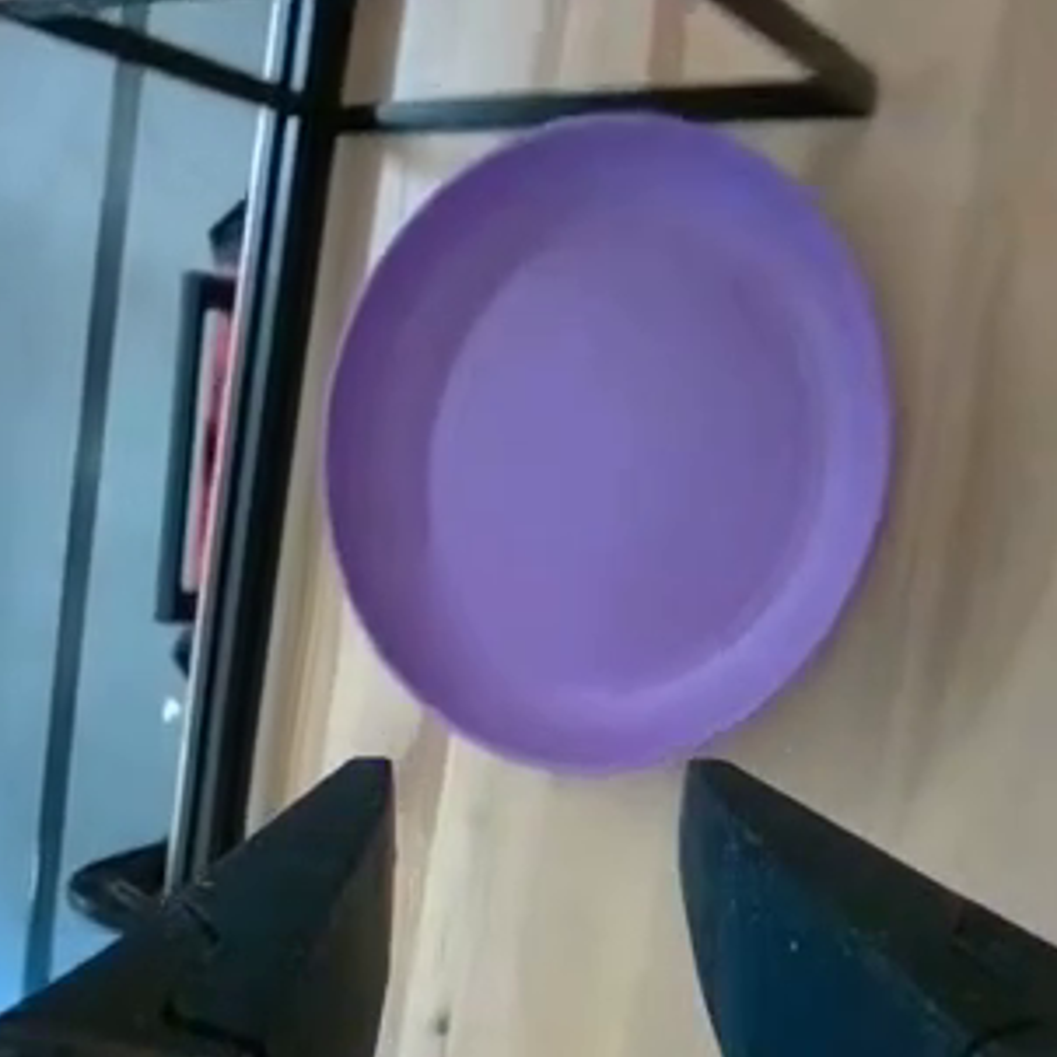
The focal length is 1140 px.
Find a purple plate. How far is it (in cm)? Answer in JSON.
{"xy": [614, 432], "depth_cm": 36.0}
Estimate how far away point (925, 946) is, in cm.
6.9
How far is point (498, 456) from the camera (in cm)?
38.7
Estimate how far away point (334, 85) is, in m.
0.422
